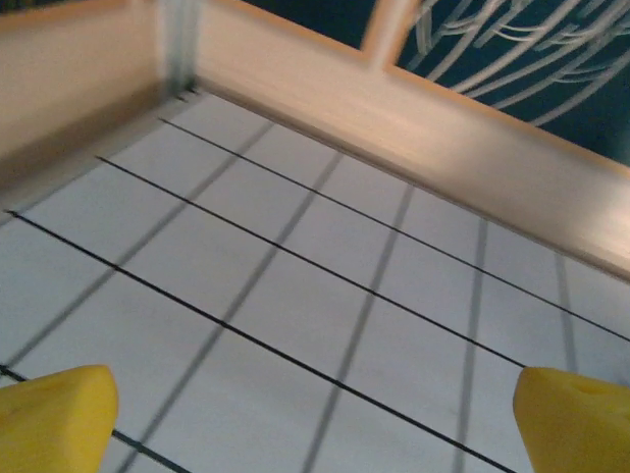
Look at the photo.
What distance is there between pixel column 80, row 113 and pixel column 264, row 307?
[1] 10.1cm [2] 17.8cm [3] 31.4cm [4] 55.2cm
3
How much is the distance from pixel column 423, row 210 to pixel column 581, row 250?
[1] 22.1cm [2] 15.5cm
1
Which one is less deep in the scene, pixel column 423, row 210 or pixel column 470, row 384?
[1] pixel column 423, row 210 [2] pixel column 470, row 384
2
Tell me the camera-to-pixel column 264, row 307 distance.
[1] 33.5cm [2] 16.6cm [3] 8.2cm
1
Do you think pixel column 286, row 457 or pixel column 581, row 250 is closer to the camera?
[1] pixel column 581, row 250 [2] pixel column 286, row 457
2
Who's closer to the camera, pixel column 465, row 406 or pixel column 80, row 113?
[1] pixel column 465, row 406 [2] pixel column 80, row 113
1
